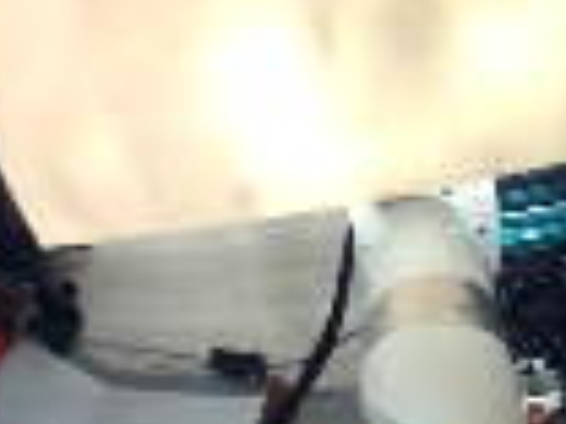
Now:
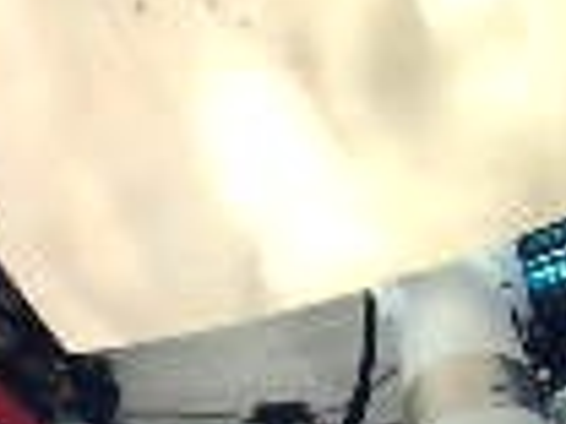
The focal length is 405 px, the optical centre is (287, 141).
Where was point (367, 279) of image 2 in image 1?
[351, 196]
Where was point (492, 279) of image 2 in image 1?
[467, 222]
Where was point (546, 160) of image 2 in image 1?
[537, 106]
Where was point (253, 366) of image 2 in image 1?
[216, 311]
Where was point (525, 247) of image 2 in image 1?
[505, 194]
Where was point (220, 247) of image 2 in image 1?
[211, 145]
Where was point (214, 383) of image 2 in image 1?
[176, 323]
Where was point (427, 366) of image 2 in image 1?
[395, 282]
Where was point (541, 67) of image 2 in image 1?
[544, 14]
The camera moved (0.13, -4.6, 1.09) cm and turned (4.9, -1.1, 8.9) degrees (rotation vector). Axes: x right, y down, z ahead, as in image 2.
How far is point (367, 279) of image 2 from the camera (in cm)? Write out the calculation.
Match in image 1: (351, 196)
Lens distortion: too large to triangulate
Depth: about 31.8 cm
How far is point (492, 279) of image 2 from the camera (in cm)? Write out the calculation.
Match in image 1: (467, 222)
Lens distortion: too large to triangulate
Depth: about 33.0 cm
